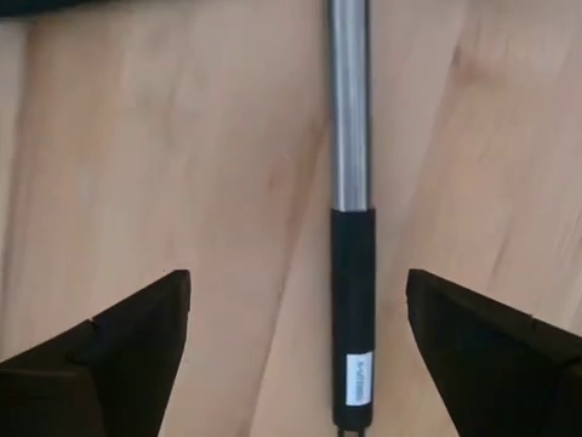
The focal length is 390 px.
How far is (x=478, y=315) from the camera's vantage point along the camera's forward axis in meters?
0.077

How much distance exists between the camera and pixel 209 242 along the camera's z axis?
18.7 cm

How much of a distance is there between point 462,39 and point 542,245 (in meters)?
0.107

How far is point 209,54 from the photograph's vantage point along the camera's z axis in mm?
172

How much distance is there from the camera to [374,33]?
0.177 meters

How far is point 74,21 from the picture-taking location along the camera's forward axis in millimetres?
165

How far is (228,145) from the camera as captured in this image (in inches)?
7.08

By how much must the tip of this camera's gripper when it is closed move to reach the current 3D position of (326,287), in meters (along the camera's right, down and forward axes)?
(0.015, 0.014, 0.085)

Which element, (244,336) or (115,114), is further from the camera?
(244,336)

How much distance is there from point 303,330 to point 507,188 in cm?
12.0

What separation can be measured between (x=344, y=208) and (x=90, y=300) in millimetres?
131

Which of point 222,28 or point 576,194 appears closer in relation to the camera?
point 222,28

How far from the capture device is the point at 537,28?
0.182 m

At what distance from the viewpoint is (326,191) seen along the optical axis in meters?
0.187

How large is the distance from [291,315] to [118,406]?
0.137 metres

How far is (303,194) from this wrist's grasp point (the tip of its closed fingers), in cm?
8.3

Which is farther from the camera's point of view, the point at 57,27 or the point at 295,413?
the point at 295,413

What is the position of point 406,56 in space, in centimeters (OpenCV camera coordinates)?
(5.1, -7.2, 17.9)

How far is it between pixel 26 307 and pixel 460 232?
217 millimetres

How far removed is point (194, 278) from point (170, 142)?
6.6cm

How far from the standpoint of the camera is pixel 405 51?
179 millimetres

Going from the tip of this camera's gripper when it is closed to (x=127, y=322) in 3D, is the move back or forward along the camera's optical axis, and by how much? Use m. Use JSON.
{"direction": "back", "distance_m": 0.037}

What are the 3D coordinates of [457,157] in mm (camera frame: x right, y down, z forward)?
(78, -29, 189)

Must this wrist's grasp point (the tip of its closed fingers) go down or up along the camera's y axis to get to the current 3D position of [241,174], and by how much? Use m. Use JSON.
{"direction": "up", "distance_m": 0.041}

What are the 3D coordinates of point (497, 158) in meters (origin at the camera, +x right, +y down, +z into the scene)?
(0.097, -0.028, 0.191)
